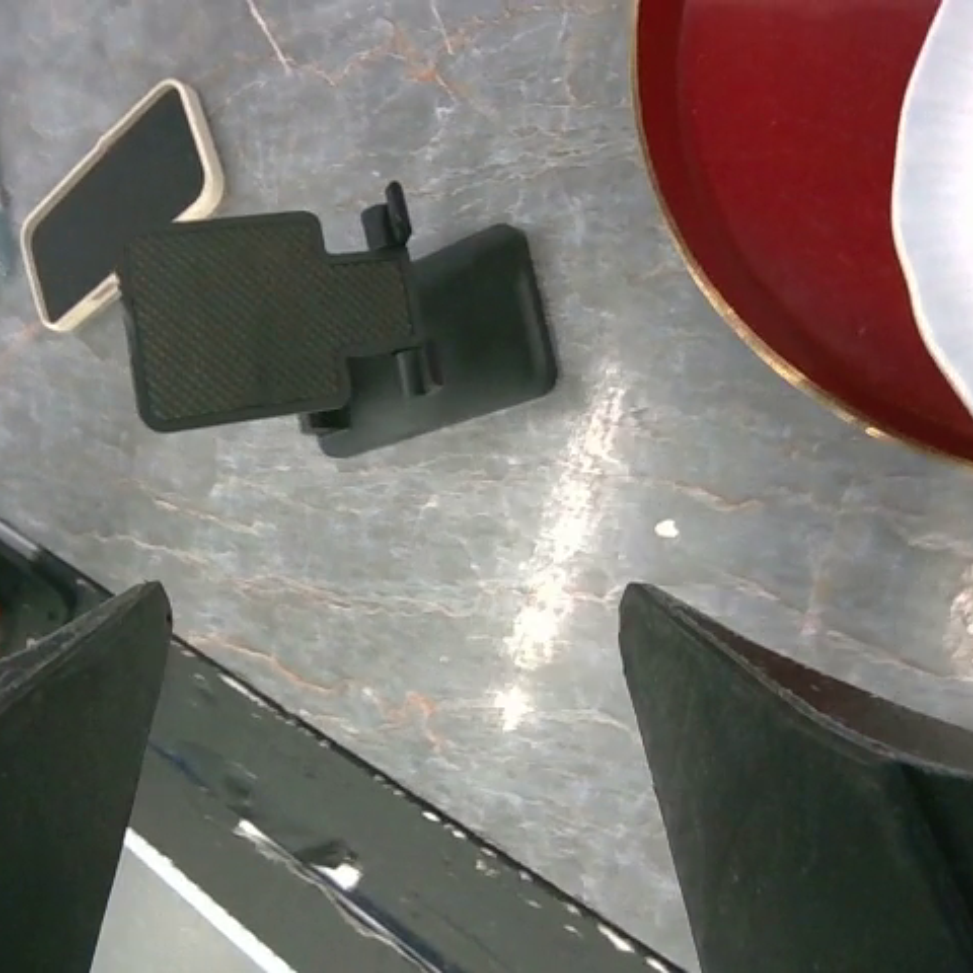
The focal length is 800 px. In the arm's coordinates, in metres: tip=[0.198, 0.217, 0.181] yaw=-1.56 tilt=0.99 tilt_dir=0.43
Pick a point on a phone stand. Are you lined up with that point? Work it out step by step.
Phone stand: at (382, 345)
Where the gripper would land if it went straight down: (640, 542)
Offset right in the image ≈ -0.064 m
Offset up in the image ≈ 0.069 m
Image right, in the arm's axes = (cos(yaw), sin(yaw)) = (cos(-1.56), sin(-1.56)) = (0.011, -1.000)
Image up, in the arm's axes = (-sin(yaw), cos(yaw)) = (1.000, 0.011)
Move = offset right * image right + offset up * image up = -0.064 * (0.011, -1.000) + 0.069 * (1.000, 0.011) = (0.068, 0.065) m
Target = tip + move = (0.198, 0.217) + (0.068, 0.065) = (0.266, 0.282) m
Distance to move = sqrt(0.068^2 + 0.065^2) = 0.094 m
Lined up (within 0.02 m)? 0.094 >= 0.02, so no
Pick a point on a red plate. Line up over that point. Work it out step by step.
Red plate: at (769, 100)
Where the gripper would land if it went straight down: (640, 542)
Offset right in the image ≈ 0.047 m
Offset up in the image ≈ 0.149 m
Image right, in the arm's axes = (cos(yaw), sin(yaw)) = (cos(-1.56), sin(-1.56)) = (0.011, -1.000)
Image up, in the arm's axes = (-sin(yaw), cos(yaw)) = (1.000, 0.011)
Move = offset right * image right + offset up * image up = 0.047 * (0.011, -1.000) + 0.149 * (1.000, 0.011) = (0.150, -0.045) m
Target = tip + move = (0.198, 0.217) + (0.150, -0.045) = (0.348, 0.172) m
Distance to move = sqrt(0.150^2 + (-0.045)^2) = 0.157 m
Lined up already (within 0.02 m)? 0.157 >= 0.02, so no
